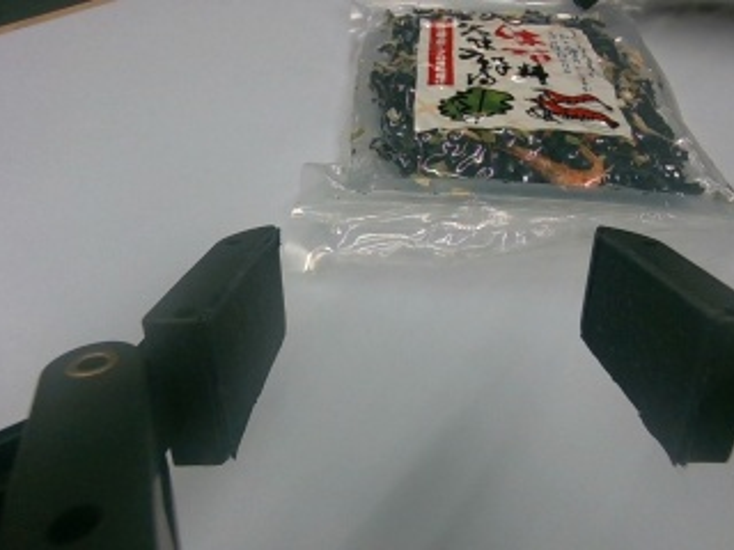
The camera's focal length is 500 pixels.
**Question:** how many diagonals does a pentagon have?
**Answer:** a pentagon has five diagonals.

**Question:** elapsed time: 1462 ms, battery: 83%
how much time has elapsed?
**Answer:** 1462 ms

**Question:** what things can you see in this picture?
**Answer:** there's a clear plastic packet of dark dried food with a label, and two black gripper fingers over a white surface.

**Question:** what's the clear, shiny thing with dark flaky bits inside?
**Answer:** it's a plastic packet of what looks like dried food, with a printed label on it.

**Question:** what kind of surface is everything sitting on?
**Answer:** a plain white tabletop

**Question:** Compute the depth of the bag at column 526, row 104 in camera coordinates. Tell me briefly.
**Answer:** Looking through the camera, the bag at column 526, row 104 is about 231 mm away.

